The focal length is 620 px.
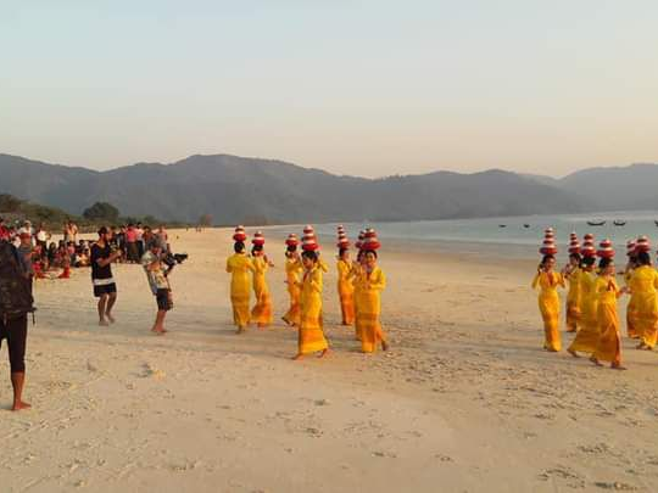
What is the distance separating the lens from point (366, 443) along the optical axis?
17.1ft

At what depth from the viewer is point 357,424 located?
18.7 feet

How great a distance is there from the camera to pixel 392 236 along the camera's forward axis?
213ft

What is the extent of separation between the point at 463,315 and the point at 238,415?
7.32m

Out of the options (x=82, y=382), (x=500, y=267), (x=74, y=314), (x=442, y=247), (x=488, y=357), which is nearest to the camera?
(x=82, y=382)

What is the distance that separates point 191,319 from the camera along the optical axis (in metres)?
11.7

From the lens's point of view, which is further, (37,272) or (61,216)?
(61,216)

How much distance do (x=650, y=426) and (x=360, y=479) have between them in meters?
3.08

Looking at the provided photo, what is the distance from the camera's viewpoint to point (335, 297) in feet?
48.3

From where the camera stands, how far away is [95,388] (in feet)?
22.4

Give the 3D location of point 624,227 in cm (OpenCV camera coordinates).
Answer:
(3640, -239, 7559)

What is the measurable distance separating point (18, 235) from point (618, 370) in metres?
8.17

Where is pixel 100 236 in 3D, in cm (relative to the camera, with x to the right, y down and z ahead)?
(-410, -17, 1108)

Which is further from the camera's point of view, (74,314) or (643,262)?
(74,314)

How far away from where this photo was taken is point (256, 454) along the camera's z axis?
4.93 metres

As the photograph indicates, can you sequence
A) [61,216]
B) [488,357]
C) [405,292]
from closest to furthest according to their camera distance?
[488,357], [405,292], [61,216]

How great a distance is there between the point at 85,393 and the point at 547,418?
4.79 metres

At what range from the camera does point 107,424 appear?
5649mm

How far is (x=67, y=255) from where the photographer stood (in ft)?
63.9

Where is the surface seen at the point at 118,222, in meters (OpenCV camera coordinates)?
(-26.31, -3.04, 77.22)

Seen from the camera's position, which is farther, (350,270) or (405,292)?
(405,292)

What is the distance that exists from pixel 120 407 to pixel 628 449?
15.5 feet

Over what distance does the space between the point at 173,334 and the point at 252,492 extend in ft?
20.8
